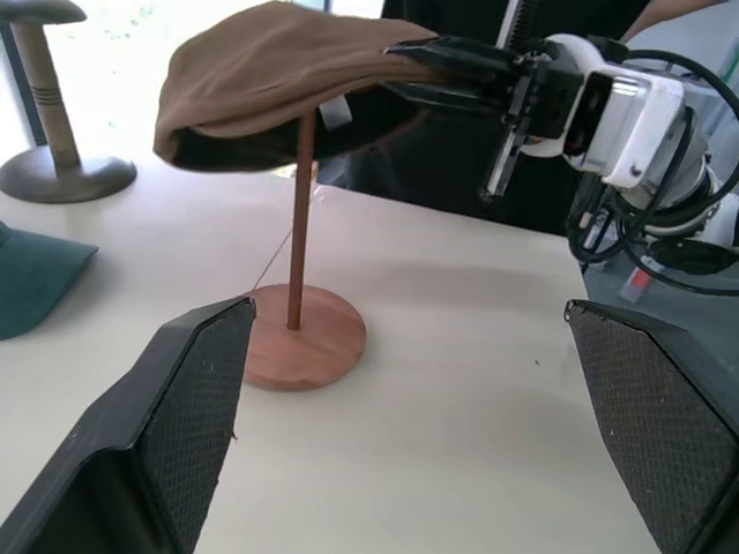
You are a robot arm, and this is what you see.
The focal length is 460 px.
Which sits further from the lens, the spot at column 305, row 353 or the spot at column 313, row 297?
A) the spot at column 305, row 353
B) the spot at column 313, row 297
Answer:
B)
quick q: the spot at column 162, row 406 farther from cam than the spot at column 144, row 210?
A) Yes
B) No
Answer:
B)
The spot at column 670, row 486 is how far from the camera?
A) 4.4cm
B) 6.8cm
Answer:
B)
